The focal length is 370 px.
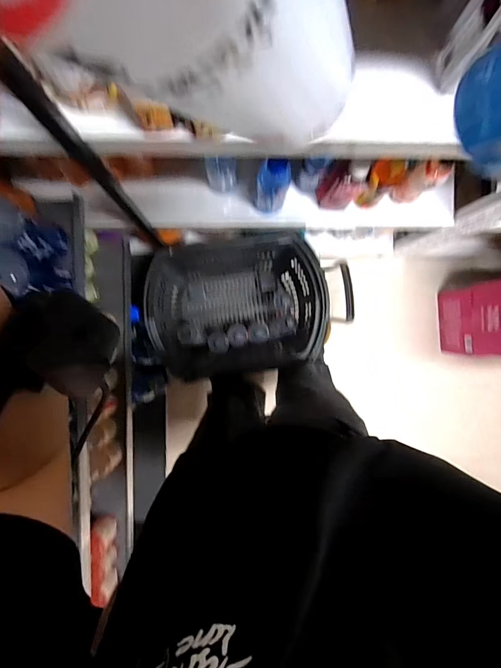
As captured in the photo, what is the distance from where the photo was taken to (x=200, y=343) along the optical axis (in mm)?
1159

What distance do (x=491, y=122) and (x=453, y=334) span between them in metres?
1.323

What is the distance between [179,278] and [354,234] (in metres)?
0.592

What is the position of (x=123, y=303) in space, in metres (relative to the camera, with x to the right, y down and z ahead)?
(-0.330, -0.079, 0.948)

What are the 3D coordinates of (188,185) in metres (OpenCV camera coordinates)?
(-0.157, -0.373, 0.915)

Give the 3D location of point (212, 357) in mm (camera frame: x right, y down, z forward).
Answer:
(-129, 81, 1237)

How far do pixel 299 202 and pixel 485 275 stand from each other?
0.803m

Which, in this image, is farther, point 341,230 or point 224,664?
point 341,230

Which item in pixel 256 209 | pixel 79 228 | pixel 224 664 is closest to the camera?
pixel 224 664

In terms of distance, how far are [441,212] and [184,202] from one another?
0.674 metres

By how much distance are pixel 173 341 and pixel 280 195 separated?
0.573 metres

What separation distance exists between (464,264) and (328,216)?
61.0 centimetres

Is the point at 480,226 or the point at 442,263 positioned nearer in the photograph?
the point at 480,226

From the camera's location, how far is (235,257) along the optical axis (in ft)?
4.113

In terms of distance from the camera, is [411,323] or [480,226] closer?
[480,226]

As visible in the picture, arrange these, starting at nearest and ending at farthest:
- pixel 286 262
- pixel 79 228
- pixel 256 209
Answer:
pixel 79 228, pixel 256 209, pixel 286 262

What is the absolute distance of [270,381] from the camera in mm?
1317

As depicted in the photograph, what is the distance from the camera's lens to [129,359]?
0.943 meters

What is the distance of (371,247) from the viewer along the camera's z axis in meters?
1.386

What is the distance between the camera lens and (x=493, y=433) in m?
1.469

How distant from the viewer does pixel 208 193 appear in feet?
2.996

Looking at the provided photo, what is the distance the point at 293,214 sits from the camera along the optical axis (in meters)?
1.237

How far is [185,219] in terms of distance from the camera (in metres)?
0.980
